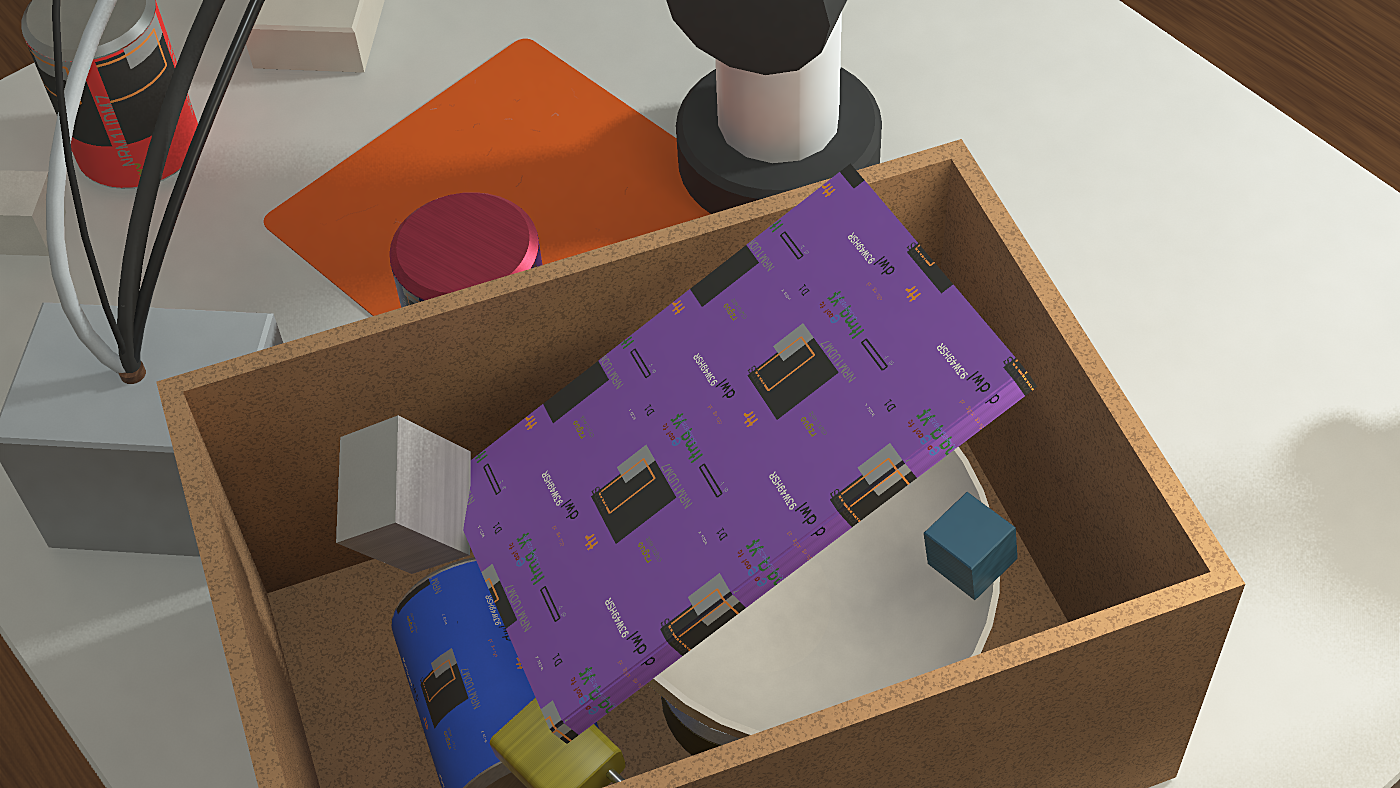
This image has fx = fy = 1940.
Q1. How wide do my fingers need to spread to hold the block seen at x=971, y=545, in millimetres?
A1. 37 mm

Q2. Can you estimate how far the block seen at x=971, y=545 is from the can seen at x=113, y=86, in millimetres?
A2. 556 mm

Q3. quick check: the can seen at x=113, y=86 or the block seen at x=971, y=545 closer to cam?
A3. the block

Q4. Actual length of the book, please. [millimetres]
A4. 224 mm

